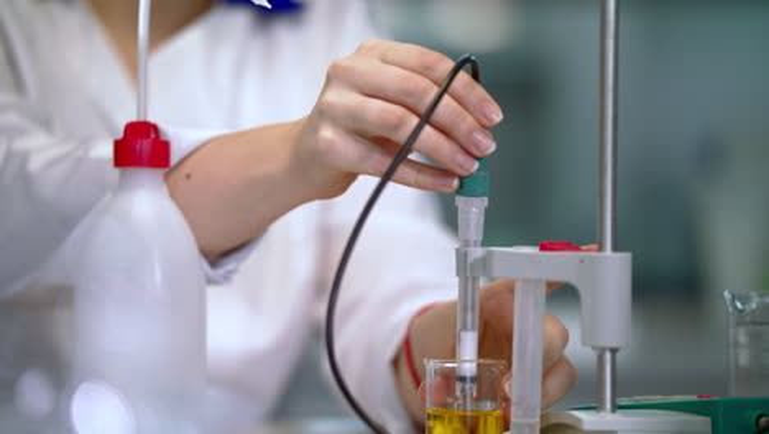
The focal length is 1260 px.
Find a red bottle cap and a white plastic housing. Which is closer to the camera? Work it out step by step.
Red bottle cap: at (142, 147), depth ~ 71.0 cm
White plastic housing: at (574, 270), depth ~ 64.1 cm
Comparison: 64.1 < 71.0
Closer to the camera: white plastic housing
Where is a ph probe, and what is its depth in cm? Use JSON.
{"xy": [469, 283], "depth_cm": 68.8}
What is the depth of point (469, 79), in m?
0.707
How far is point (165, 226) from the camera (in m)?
0.711
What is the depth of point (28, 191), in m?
0.924
